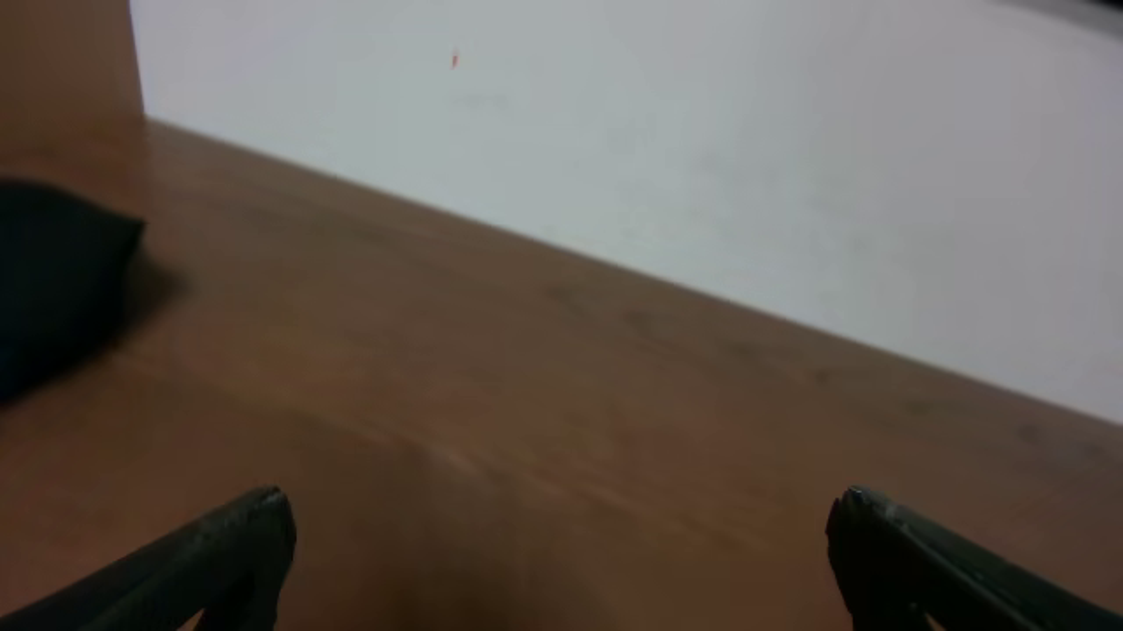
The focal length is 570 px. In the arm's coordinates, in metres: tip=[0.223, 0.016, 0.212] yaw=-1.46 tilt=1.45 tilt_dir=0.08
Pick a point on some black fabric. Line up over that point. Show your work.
Black fabric: pixel (67, 242)
Going straight down, the gripper lands: below the picture
Gap right in the picture ≈ -0.269 m
Gap up in the picture ≈ 0.246 m
Picture right, in the arm's axes = (cos(yaw), sin(yaw)) = (cos(-1.46), sin(-1.46)) = (0.111, -0.994)
Picture up, in the arm's axes = (-sin(yaw), cos(yaw)) = (0.994, 0.111)
Move = gap right × picture right + gap up × picture up = -0.269 × (0.111, -0.994) + 0.246 × (0.994, 0.111) = (0.215, 0.295) m
New position = tip + move = (0.223, 0.016) + (0.215, 0.295) = (0.438, 0.311) m
Length of the move = √(0.215² + 0.295²) = 0.365 m
Lined up before the move (within 0.02 m)? 0.365 ≥ 0.02, so no
